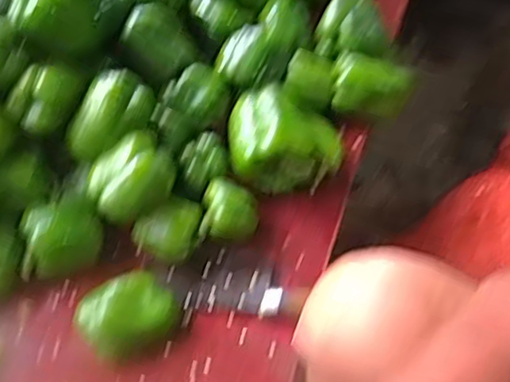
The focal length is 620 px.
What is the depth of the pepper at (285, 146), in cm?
69.7
